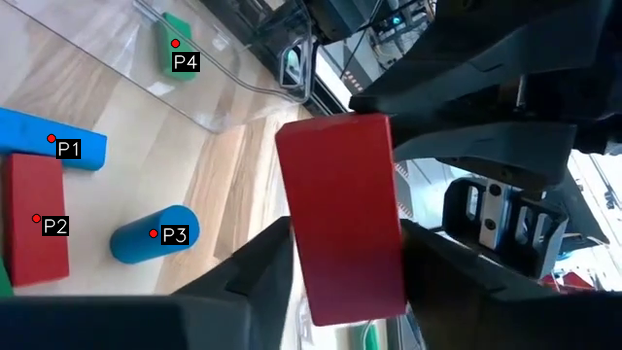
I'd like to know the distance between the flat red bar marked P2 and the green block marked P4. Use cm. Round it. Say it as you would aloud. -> Eighteen centimetres
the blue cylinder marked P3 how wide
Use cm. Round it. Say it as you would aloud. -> Three centimetres
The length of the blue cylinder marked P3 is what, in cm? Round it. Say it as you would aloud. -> Seven centimetres
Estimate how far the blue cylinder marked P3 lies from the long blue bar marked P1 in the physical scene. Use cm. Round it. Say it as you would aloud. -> Nine centimetres
